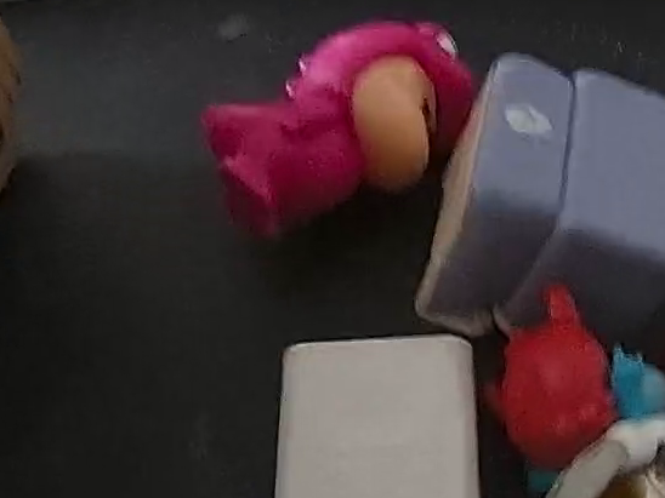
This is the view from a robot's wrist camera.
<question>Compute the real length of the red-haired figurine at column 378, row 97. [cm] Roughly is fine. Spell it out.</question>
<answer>six centimetres</answer>
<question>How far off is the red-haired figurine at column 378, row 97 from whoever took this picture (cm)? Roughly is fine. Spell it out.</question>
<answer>nineteen centimetres</answer>
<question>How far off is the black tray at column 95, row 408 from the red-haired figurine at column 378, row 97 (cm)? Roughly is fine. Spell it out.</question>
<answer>nine centimetres</answer>
